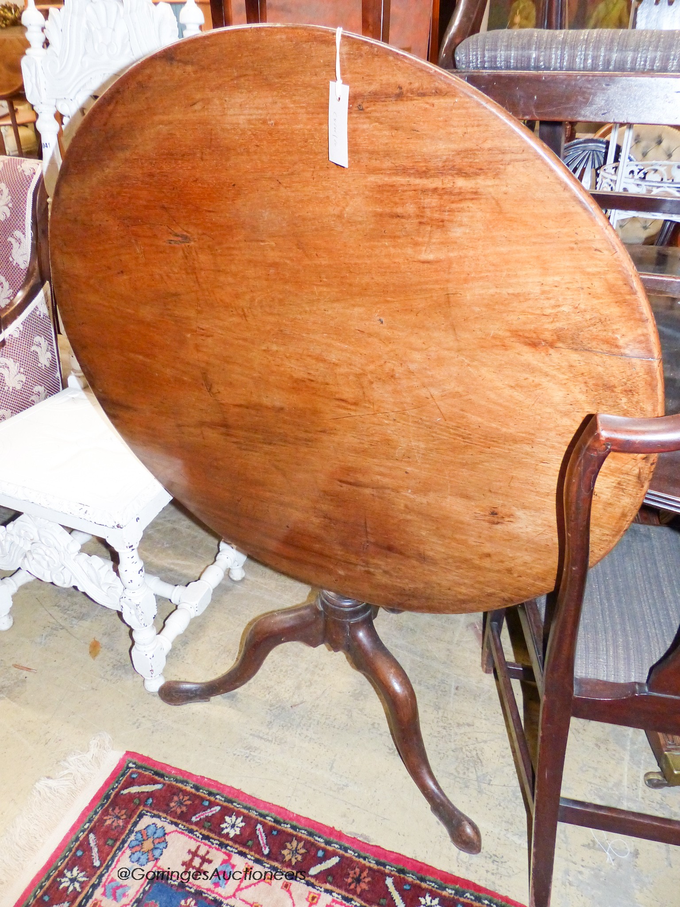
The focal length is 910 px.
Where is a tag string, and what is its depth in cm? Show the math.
Pixel: (338, 62)
Endpoints: (338, 27), (338, 100)
Size in the image = 100 - 27 = 73 px
Physical size ~ 9.0 cm
Depth = focal length * physical size / size in the image = 910 * 9.0 / 73 = 112.2 cm
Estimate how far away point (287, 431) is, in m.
1.477
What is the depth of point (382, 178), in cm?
118.2
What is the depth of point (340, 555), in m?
1.578
